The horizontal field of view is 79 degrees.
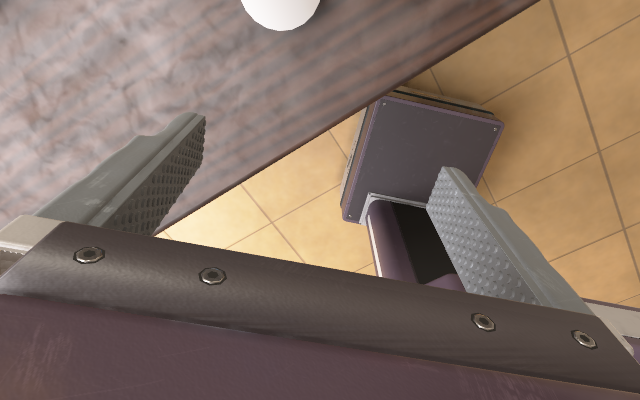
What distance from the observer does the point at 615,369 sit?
0.070 meters

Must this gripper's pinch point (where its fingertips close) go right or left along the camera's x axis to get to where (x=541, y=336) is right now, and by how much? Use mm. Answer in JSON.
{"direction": "right", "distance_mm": 40}

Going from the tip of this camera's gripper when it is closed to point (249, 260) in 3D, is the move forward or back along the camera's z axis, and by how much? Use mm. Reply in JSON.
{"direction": "back", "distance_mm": 111}

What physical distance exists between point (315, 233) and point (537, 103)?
3.097 feet

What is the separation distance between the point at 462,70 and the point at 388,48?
0.961 meters

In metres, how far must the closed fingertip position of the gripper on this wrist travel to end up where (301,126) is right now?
0.337

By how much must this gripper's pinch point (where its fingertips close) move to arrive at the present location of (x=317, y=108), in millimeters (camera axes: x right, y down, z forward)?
(-4, -101, 315)

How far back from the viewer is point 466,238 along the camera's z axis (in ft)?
0.482

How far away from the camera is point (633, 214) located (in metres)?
1.566

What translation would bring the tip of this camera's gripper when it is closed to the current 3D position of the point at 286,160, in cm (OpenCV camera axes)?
(-12.6, -13.1, 127.5)

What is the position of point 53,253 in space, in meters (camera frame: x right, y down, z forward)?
(-0.044, 0.009, 0.064)

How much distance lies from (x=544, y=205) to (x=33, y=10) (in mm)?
1659

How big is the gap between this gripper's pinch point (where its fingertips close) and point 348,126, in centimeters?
124.1

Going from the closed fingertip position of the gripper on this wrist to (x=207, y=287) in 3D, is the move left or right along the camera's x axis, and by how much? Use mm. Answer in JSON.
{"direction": "left", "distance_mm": 20}

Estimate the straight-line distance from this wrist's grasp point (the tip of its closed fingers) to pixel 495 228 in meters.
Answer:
0.082

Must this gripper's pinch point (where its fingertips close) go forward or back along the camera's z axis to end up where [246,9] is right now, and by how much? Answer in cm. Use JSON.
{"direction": "forward", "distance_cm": 23.5}

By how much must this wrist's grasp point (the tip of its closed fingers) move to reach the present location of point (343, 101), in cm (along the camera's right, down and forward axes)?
(2.9, -10.8, 31.1)

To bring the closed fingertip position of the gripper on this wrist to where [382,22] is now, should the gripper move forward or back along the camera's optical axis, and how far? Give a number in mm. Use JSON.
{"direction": "forward", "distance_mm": 267}

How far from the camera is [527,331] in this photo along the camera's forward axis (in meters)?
0.074

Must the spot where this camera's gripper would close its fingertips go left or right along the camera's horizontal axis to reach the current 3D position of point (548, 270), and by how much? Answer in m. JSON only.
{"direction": "right", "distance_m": 0.068}
